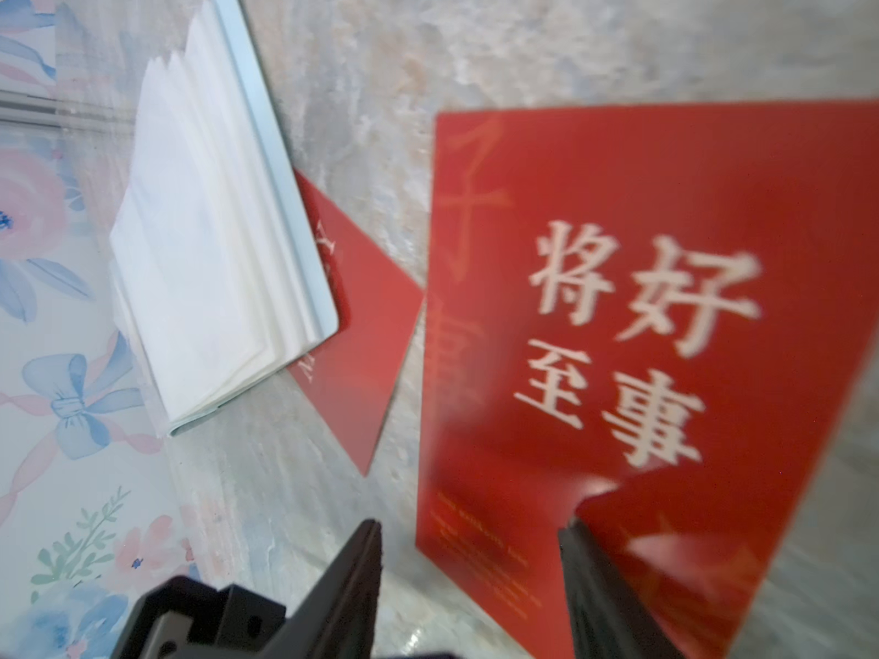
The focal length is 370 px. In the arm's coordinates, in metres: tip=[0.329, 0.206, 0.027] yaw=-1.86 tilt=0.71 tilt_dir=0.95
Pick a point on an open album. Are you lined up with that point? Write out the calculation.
Open album: at (214, 229)
Spot straight below the gripper: (520, 500)
Offset right in the picture ~ -0.182 m
Offset up in the picture ~ 0.072 m
Picture right, in the arm's axes = (cos(yaw), sin(yaw)) = (cos(-1.86), sin(-1.86)) = (-0.285, -0.958)
Picture up, in the arm's axes = (-sin(yaw), cos(yaw)) = (0.958, -0.285)
Move = offset right * picture right + offset up * picture up = -0.182 * (-0.285, -0.958) + 0.072 * (0.958, -0.285) = (0.121, 0.154) m
Goal = tip + move = (0.329, 0.206) + (0.121, 0.154) = (0.450, 0.360) m
Distance to move = sqrt(0.121**2 + 0.154**2) = 0.196 m
Lined up (within 0.02 m)? 0.196 >= 0.02, so no
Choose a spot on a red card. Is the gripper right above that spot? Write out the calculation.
Red card: at (658, 273)
Spot straight below the gripper: (520, 500)
Offset right in the picture ~ 0.031 m
Offset up in the picture ~ 0.065 m
Picture right, in the arm's axes = (cos(yaw), sin(yaw)) = (cos(-1.86), sin(-1.86)) = (-0.285, -0.958)
Picture up, in the arm's axes = (-sin(yaw), cos(yaw)) = (0.958, -0.285)
Move = offset right * picture right + offset up * picture up = 0.031 * (-0.285, -0.958) + 0.065 * (0.958, -0.285) = (0.053, -0.048) m
Goal = tip + move = (0.329, 0.206) + (0.053, -0.048) = (0.382, 0.158) m
Distance to move = sqrt(0.053**2 + (-0.048)**2) = 0.072 m
Lined up (within 0.02 m)? 0.072 >= 0.02, so no
